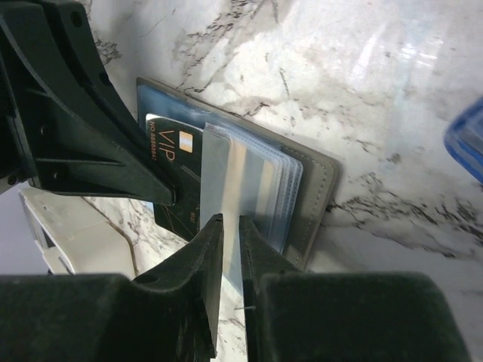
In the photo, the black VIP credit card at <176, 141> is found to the left of the gripper.
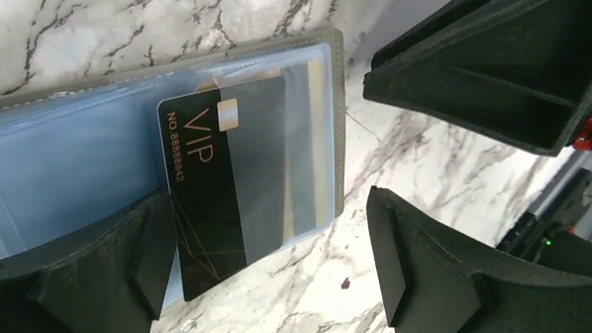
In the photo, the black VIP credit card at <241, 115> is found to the left of the gripper.
